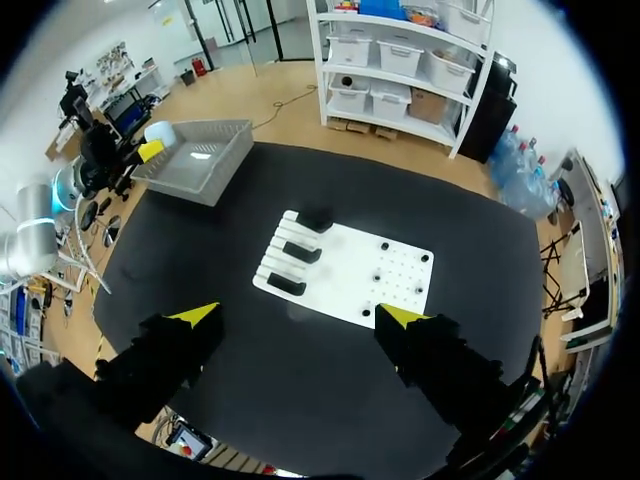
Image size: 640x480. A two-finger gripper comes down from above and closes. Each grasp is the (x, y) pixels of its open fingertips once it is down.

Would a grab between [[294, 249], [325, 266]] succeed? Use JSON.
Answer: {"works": false, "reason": "finger_hits_object"}

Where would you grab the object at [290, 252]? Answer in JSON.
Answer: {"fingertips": [[298, 266], [307, 245]]}

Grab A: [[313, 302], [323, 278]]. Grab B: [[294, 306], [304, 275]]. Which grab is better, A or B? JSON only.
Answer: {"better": "B", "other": "misses"}

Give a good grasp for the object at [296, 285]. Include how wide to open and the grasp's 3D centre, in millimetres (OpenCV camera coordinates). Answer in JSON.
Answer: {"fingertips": [[284, 298], [293, 275]], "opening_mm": 42, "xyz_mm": [-31, 90, 344]}

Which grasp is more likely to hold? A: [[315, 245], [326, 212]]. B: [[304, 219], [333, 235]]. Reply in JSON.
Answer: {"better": "A", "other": "finger_hits_object"}

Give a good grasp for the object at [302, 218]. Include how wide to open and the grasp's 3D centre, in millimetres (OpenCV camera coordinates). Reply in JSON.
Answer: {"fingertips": [[309, 241], [327, 214]], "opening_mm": 62, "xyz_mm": [20, -10, 379]}

